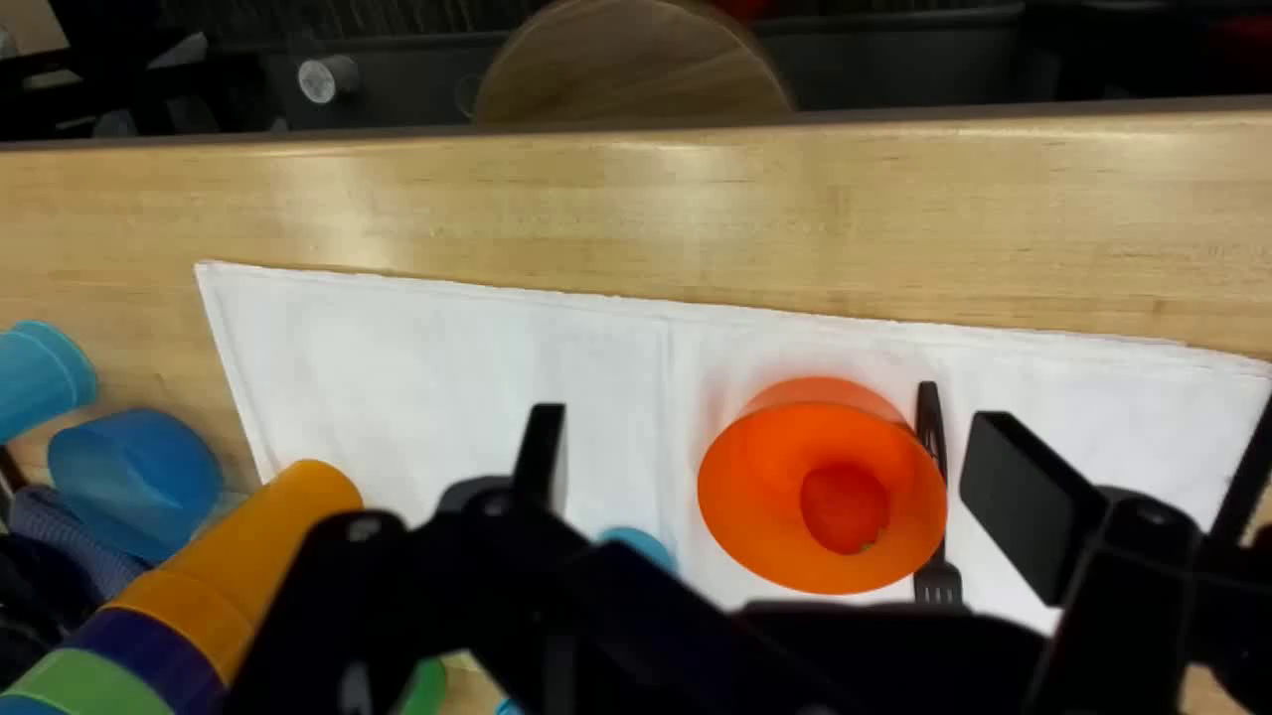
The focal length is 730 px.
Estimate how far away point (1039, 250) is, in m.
0.328
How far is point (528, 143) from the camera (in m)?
0.371
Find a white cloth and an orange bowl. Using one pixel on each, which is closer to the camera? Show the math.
White cloth: pixel (391, 370), depth ≈ 46.0 cm
Orange bowl: pixel (819, 478), depth ≈ 39.0 cm
Depths: 39.0 < 46.0
Answer: orange bowl
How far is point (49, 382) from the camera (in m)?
0.521
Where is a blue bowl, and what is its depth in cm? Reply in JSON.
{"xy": [134, 470], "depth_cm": 51.3}
